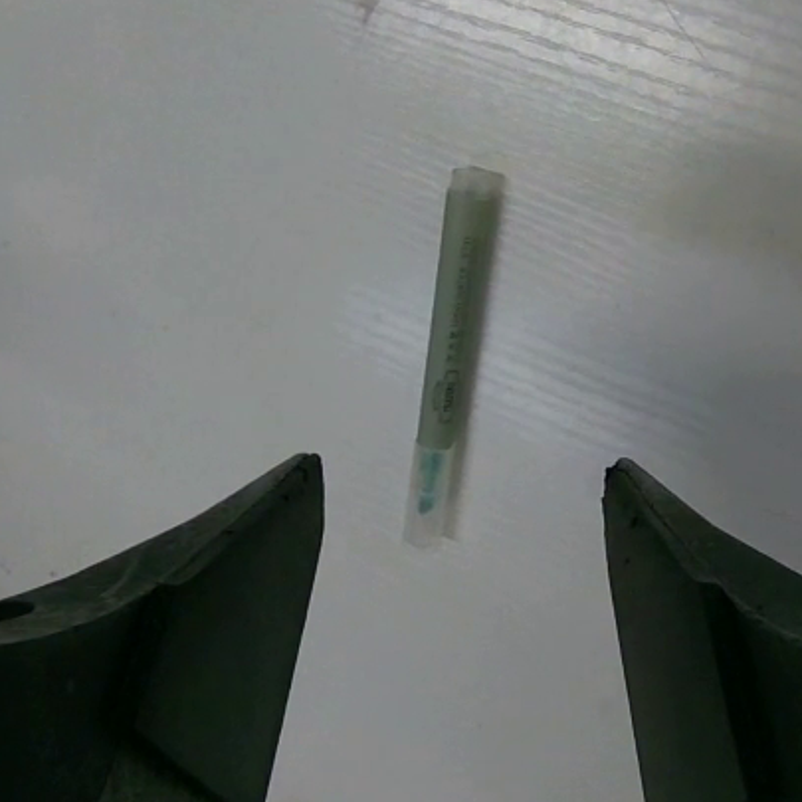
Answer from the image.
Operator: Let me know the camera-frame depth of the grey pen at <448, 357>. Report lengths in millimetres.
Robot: 222
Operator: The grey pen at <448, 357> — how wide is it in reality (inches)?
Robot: 0.6
